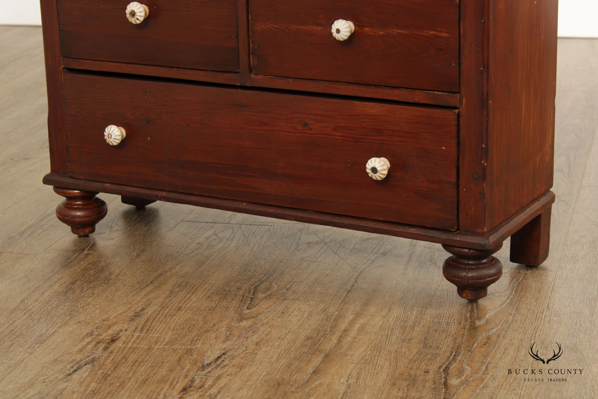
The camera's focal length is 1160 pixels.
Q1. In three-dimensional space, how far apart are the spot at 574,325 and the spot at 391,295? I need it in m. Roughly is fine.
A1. About 0.3 meters.

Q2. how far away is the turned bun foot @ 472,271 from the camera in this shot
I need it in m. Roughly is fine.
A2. About 2.0 meters.

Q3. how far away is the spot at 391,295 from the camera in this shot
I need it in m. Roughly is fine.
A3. About 2.1 meters.

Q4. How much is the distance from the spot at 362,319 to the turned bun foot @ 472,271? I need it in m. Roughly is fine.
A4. About 0.2 meters.

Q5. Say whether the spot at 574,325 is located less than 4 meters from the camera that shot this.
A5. Yes.

